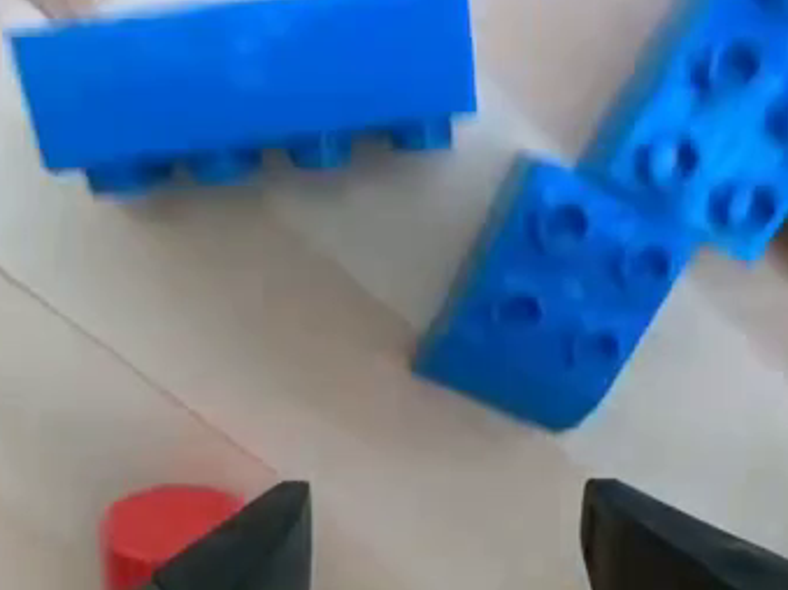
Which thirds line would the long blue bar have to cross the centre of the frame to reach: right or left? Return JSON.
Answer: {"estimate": "right"}
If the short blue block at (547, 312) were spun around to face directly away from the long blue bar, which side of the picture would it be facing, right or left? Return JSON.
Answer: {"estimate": "right"}
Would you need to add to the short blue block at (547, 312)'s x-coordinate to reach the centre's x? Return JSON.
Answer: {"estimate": "no"}
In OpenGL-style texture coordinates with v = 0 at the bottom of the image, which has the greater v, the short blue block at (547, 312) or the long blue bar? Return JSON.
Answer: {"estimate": "the long blue bar"}
